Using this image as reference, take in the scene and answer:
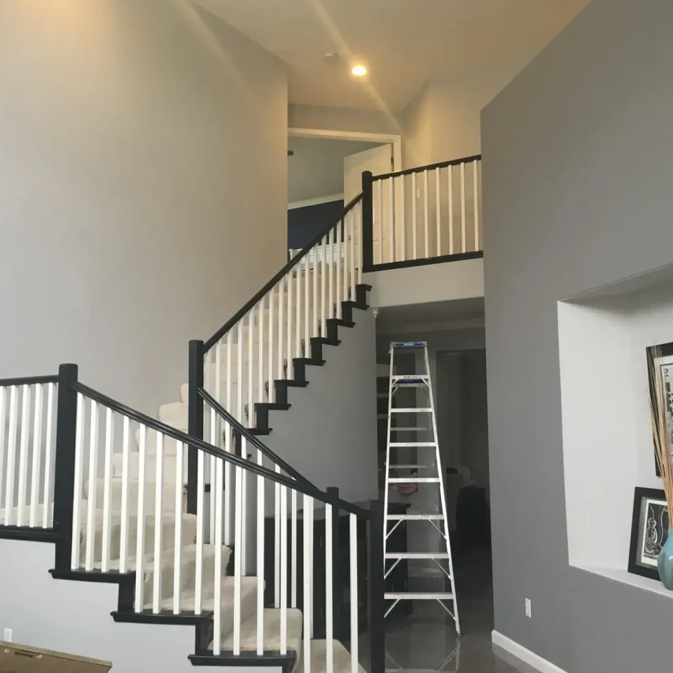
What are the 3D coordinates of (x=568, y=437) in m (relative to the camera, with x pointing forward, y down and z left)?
(3.89, 0.58, -1.34)

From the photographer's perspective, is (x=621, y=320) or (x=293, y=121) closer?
(x=621, y=320)

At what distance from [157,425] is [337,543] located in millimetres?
1204

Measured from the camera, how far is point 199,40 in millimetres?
6165

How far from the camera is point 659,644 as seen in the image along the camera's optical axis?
3161mm

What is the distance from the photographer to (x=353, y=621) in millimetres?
3142

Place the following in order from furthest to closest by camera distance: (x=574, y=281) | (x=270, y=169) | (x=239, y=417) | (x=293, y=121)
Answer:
(x=293, y=121), (x=270, y=169), (x=239, y=417), (x=574, y=281)

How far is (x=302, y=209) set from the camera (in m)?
11.0

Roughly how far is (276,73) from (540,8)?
8.93ft

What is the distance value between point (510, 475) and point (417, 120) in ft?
16.6

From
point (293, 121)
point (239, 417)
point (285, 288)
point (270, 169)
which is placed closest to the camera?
point (239, 417)

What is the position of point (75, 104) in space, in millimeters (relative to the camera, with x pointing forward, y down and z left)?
(4901, -1687, 1900)

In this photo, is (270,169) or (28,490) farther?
(270,169)

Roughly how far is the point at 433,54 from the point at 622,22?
157 inches

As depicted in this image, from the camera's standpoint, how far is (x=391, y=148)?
8.41 m

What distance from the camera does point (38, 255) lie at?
14.9ft

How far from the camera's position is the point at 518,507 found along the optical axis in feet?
14.3

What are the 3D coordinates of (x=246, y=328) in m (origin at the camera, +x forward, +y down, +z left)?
(6.53, -0.08, 0.88)

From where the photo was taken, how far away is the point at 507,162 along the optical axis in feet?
15.1

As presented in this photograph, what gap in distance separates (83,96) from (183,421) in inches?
99.6

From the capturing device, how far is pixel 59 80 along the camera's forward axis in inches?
188

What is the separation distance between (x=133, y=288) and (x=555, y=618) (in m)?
3.75

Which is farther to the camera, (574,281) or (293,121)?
(293,121)
